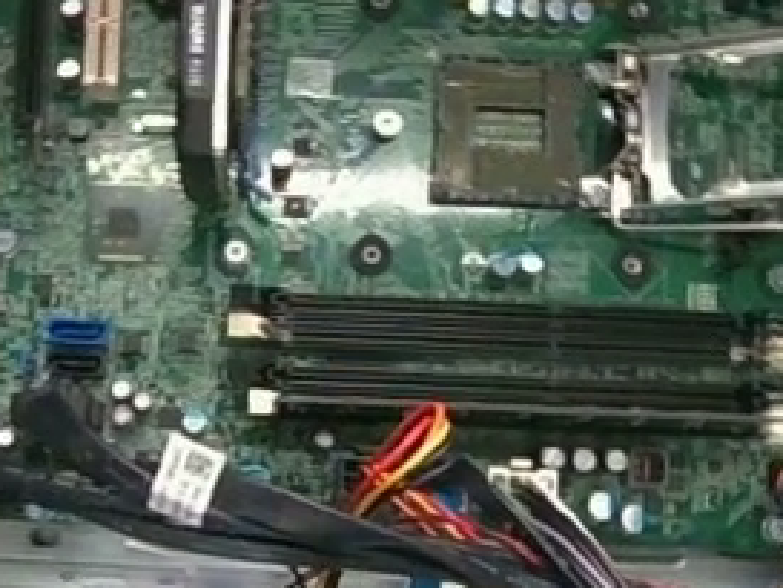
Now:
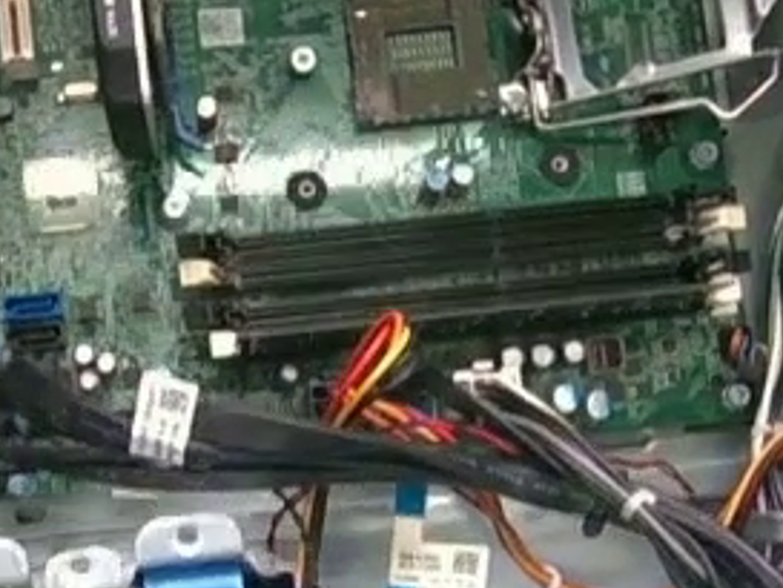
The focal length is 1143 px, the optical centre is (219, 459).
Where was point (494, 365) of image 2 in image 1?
[533, 464]
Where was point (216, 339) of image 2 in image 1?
[255, 397]
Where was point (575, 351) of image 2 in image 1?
[617, 460]
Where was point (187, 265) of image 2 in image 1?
[237, 317]
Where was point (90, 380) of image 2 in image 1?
[124, 414]
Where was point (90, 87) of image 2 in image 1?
[168, 120]
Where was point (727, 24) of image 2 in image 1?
out of view
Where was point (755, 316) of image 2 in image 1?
out of view
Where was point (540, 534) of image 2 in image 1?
out of view
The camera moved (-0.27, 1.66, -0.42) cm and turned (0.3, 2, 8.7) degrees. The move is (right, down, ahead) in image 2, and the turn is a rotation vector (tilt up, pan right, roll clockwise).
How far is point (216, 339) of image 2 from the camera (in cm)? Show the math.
In image 1: (255, 397)
Lens distortion: small
With the camera's turn undone = (255, 397) rotated by (-0.3, -2, -8.7) degrees = (206, 401)
Shift in y = 401 - 339 = 62 px
Pixels from centre = 401 - 459 = -58 px
Depth = (focal length * move down - pixels from centre * move ahead) / shift = (1143 * 1.66 - (-58) * (-0.42)) / 62 = (1897.38 - 24.36) / 62 = 1873.02 / 62 = 30.2 cm
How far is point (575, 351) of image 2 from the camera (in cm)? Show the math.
In image 1: (617, 460)
Lens distortion: small
With the camera's turn undone = (617, 460) rotated by (-0.3, -2, -8.7) degrees = (569, 409)
Shift in y = 409 - 351 = 58 px
Pixels from centre = 409 - 459 = -50 px
Depth = (focal length * move down - pixels from centre * move ahead) / shift = (1143 * 1.66 - (-50) * (-0.42)) / 58 = (1897.38 - 21) / 58 = 1876.38 / 58 = 32.4 cm
